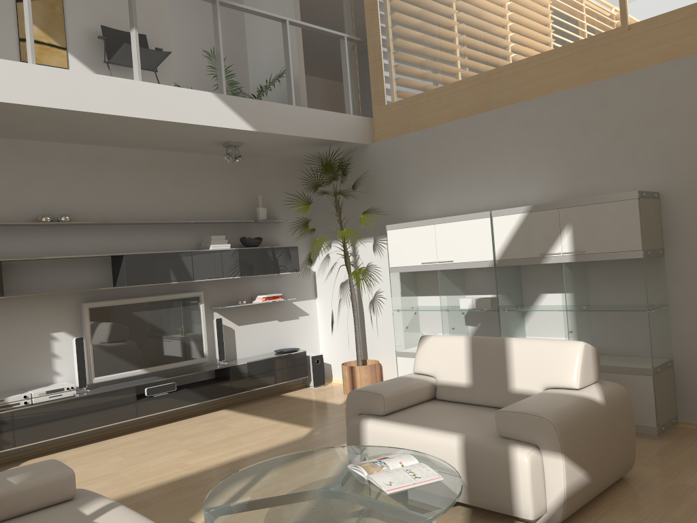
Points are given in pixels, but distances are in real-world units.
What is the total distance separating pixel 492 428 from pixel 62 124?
399cm

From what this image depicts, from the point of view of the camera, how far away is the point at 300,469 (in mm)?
3103

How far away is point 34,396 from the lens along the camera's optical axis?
195 inches

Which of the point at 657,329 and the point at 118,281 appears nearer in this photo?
the point at 657,329

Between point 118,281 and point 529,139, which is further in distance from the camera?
point 118,281

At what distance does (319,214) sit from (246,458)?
11.4ft

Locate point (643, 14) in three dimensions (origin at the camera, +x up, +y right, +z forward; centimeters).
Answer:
(190, 228, 466)

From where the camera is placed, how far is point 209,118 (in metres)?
5.28

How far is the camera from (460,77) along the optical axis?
5869mm

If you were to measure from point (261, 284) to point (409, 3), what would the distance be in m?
3.43

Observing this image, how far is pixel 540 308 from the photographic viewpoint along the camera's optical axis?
4957mm

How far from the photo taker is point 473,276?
18.9ft

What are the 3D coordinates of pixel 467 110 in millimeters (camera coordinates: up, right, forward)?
(1455, 1153, 5824)

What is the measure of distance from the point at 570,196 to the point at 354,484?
3.26 meters

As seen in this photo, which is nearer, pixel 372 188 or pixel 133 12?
pixel 133 12

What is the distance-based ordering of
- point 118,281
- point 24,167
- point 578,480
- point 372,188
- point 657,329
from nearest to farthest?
point 578,480, point 657,329, point 24,167, point 118,281, point 372,188

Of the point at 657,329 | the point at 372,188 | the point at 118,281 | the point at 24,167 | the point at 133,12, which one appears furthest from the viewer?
the point at 372,188

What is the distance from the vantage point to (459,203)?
19.1ft

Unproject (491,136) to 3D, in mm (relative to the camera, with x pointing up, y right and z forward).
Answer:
(1146, 1314, 5537)

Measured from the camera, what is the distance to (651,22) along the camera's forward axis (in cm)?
462

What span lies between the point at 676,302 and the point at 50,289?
514cm

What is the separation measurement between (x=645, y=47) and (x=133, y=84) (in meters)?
4.01

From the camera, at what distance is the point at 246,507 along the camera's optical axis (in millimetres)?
2657
